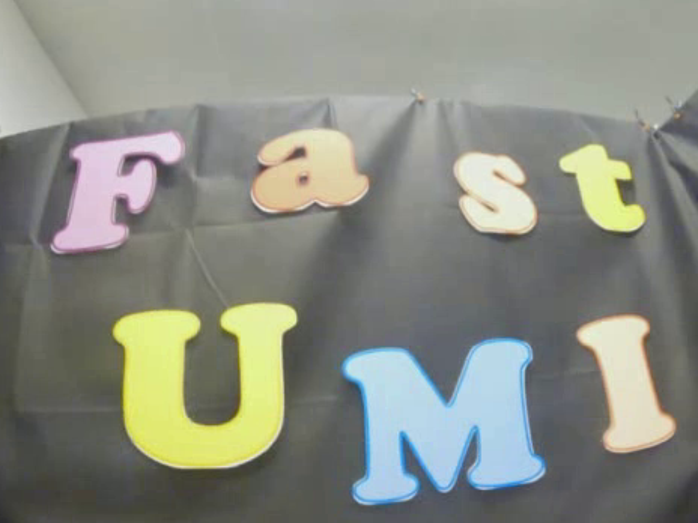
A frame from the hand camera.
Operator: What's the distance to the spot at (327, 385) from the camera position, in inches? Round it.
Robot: 34 inches.
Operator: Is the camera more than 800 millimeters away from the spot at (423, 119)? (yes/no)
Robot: Yes.
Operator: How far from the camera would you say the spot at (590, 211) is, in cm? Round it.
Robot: 114 centimeters.
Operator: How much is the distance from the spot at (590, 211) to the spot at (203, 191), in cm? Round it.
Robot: 96 centimeters.
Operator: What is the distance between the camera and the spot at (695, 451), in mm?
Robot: 774 millimeters.
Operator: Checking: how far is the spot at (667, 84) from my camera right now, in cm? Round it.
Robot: 249 centimeters.
